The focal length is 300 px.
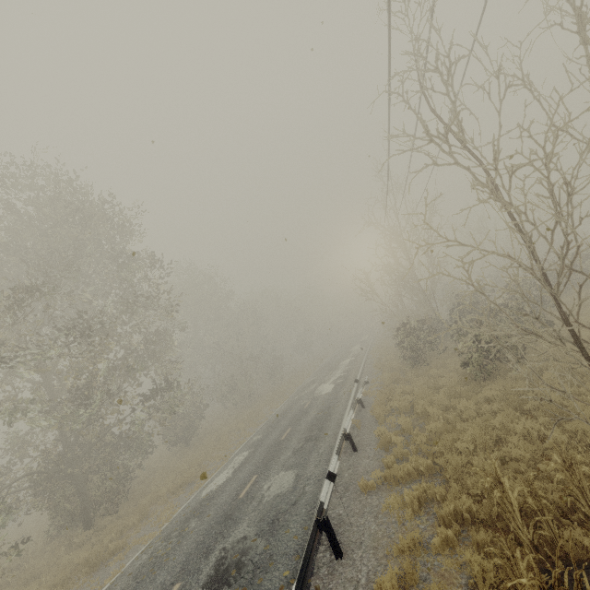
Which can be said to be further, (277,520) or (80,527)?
(80,527)

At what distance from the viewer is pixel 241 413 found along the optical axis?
30.3 metres

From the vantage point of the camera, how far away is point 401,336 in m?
20.0

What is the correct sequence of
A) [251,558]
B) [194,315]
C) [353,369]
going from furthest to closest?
[194,315]
[353,369]
[251,558]

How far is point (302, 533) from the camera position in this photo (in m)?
7.80

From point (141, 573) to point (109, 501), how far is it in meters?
9.01

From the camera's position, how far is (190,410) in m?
25.7

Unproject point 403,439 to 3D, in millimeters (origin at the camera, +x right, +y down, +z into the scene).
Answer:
(3758, 5005, 10234)

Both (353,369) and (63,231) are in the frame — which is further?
(353,369)

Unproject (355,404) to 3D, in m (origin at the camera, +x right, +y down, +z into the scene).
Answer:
(3.24, 5.87, 15.84)

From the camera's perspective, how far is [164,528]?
11.6 meters

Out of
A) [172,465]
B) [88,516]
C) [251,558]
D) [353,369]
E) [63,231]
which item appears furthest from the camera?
[353,369]

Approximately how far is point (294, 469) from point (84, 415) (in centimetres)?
918

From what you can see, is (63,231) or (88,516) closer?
(63,231)

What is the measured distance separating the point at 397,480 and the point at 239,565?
468 cm

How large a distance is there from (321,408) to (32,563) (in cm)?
1574

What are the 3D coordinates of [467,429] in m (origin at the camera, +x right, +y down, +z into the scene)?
(5.62, 4.36, 9.59)

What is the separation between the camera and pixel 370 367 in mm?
26562

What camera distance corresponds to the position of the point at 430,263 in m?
24.0

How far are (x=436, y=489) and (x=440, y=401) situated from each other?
569cm

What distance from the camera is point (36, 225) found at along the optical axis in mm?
14883

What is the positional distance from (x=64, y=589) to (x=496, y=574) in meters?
14.1
